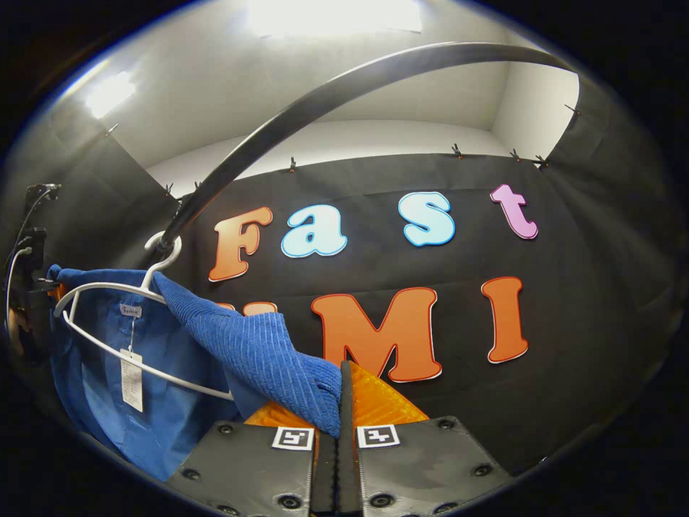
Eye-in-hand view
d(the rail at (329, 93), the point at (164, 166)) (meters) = 2.65
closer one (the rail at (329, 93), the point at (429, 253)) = rail at (329, 93)
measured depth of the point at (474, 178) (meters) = 0.81
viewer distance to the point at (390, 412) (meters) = 0.08
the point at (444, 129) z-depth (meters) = 1.73
